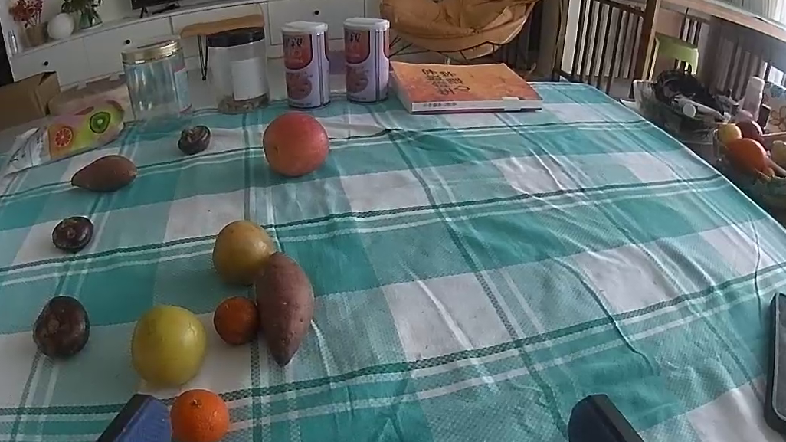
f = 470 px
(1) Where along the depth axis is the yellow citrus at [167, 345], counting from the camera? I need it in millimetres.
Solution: Estimated at 262 mm.
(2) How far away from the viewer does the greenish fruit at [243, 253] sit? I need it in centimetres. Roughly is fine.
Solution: 34 cm or so.
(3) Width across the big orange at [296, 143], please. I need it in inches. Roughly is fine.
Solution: Roughly 3 in.
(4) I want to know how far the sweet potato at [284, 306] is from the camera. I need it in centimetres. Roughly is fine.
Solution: Around 30 cm.
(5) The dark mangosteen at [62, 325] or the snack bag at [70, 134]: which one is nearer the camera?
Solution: the dark mangosteen
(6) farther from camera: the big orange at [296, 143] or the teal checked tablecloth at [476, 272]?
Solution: The big orange is the more distant one.
